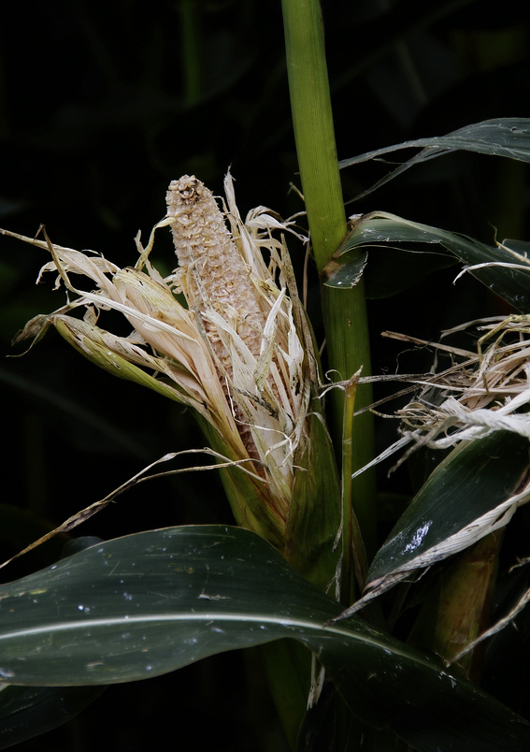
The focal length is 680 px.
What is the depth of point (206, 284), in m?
0.348
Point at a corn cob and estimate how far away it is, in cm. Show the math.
Location: (214, 279)
Edge pixels: (186, 175), (262, 472)
Size in the image = √((262 − 186)² + (472 − 175)²) = 307 px
Physical size ≈ 15.5 cm
Distance = focal length × physical size / size in the image = 680 × 15.5 / 307 = 34.3 cm
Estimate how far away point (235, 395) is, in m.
0.336
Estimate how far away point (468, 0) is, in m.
0.445
